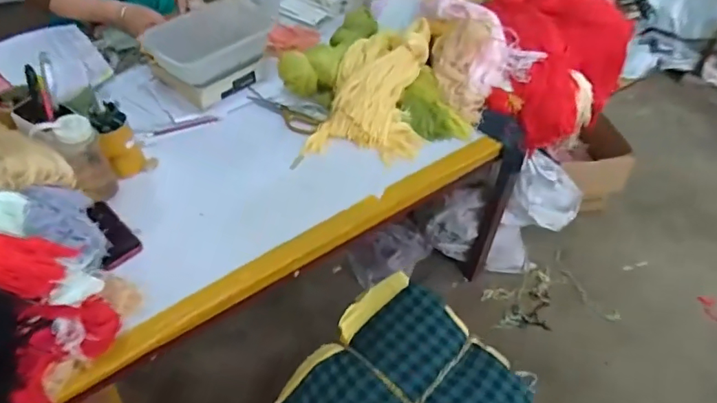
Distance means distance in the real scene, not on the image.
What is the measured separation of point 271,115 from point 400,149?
30.5 centimetres

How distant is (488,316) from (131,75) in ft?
3.874

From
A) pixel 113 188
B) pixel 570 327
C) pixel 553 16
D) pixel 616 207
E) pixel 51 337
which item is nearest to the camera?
pixel 51 337

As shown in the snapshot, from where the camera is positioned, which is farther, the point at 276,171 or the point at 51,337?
the point at 276,171

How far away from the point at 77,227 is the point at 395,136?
25.32 inches

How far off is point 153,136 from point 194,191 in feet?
0.608

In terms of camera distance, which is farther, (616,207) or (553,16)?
(616,207)

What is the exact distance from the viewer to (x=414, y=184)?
1.054 metres

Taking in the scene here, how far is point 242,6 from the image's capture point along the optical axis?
4.672ft

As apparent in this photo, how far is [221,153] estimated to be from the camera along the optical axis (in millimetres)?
1082

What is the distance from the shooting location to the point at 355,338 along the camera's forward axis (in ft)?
3.393

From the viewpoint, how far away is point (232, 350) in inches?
61.82

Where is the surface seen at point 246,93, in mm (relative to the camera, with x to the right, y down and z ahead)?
(-267, -258, 1207)

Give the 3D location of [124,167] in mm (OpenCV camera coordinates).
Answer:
(-467, -68, 1008)

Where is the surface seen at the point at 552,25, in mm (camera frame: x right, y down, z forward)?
(435, -395, 1130)

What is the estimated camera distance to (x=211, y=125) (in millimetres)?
1127

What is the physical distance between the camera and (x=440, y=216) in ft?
4.867

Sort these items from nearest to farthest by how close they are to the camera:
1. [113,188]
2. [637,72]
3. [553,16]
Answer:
[113,188] → [553,16] → [637,72]

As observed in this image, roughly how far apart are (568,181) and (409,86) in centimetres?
66.1

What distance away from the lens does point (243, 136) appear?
43.54 inches

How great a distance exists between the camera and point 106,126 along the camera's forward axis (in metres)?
0.953

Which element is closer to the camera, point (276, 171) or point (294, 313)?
point (276, 171)

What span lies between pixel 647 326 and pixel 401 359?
0.835 meters
